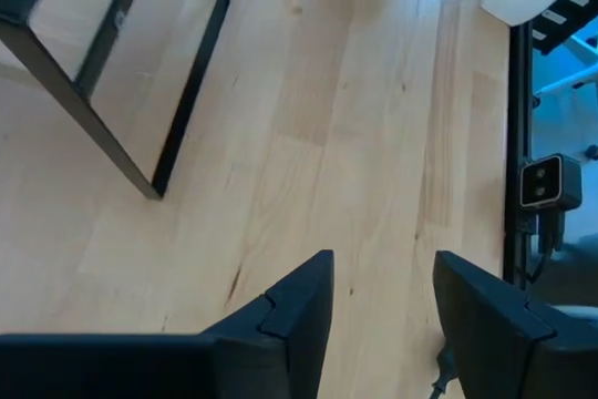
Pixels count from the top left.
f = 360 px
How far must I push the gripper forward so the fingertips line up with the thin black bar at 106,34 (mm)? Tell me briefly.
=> 47 mm or so.
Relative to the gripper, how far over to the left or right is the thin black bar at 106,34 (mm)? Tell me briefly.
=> Looks like 100 mm left.
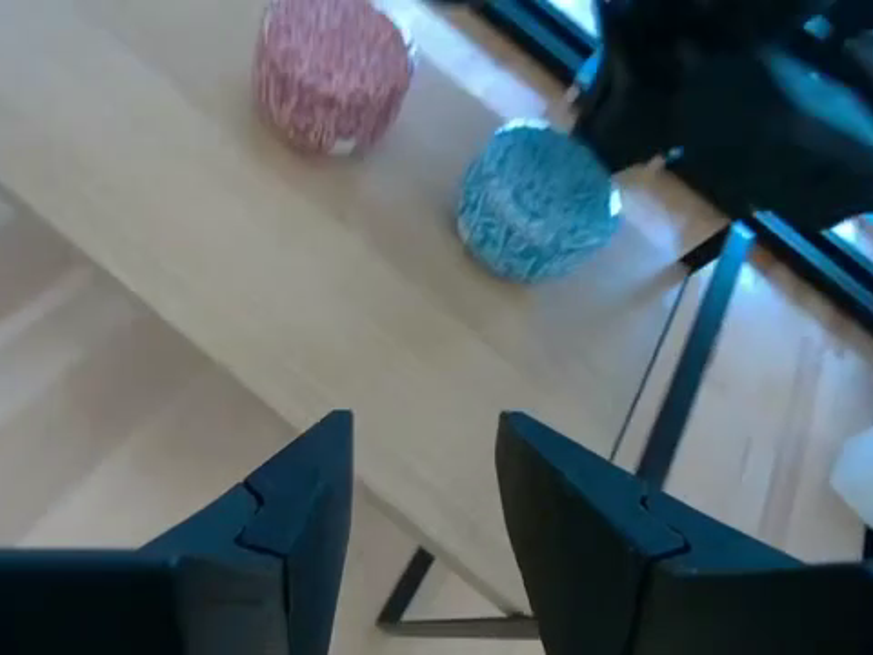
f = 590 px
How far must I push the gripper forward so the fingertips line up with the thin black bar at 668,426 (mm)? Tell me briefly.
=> 84 mm or so.
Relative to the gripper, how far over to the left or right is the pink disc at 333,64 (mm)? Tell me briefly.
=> Looks like 24 mm left.
